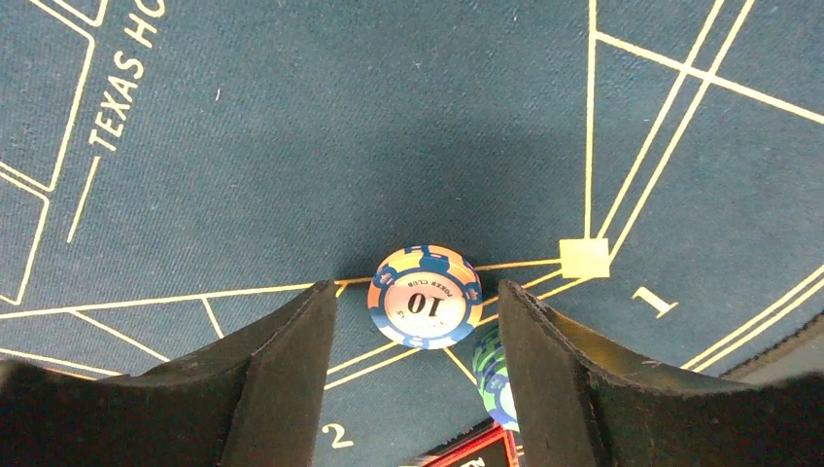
Q1. Could you estimate how far the poker chip at (425, 287) is from the fingertips of the gripper, in cm?
A1. 1.2 centimeters

